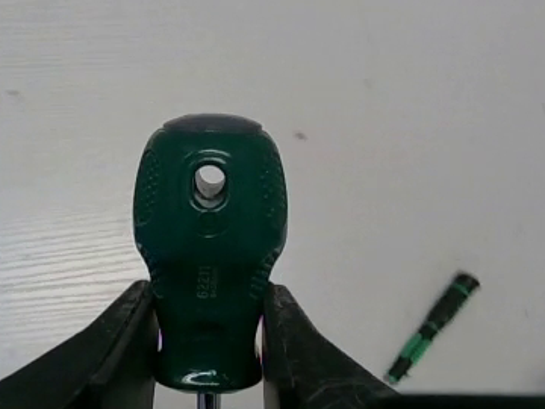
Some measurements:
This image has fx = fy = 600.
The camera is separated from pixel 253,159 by 4.9 in.
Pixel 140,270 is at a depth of 15.7 in.
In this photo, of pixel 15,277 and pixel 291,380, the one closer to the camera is pixel 291,380.
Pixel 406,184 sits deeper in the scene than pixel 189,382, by 13.8 in.
